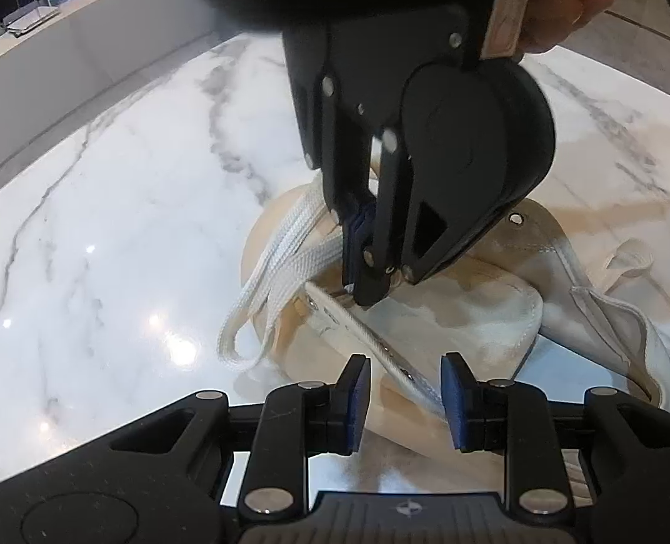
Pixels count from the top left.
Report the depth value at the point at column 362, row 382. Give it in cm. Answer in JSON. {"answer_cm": 13.5}
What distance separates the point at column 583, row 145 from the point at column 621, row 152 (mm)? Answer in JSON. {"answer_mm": 39}
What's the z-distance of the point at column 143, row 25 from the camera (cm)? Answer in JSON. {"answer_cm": 125.0}
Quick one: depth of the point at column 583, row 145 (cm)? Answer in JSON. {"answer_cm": 36.1}
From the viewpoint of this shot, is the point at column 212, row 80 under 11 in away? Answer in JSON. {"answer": false}
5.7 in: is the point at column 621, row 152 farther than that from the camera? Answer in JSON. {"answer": true}
